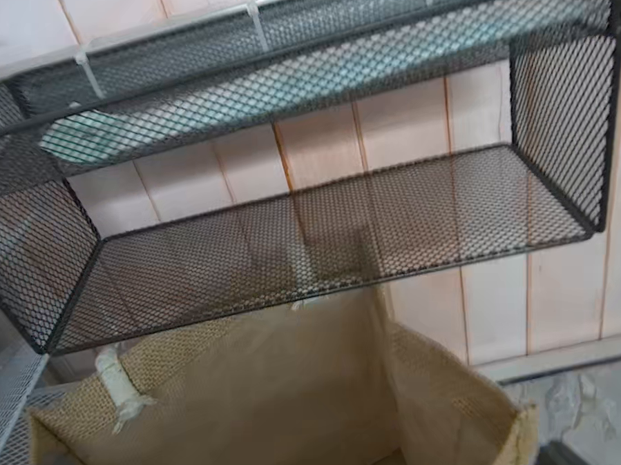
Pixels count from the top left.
Input: At what distance from the camera does pixel <612, 67> appear, in mm?
Output: That's 201 mm.
Input: Along the viewing direction, how far away is pixel <314, 145>, in mm?
Output: It's roughly 376 mm from the lens.
Input: Checking: how far is pixel <246, 364> from my camera right now, in mm?
Output: Somewhere near 312 mm.
Input: How far does pixel <321, 4> lie from the point of view of this shot, in mm?
Output: The depth is 290 mm.
Input: How far is pixel <485, 90> from me, looking through this camera, in mm?
Output: Close to 358 mm.
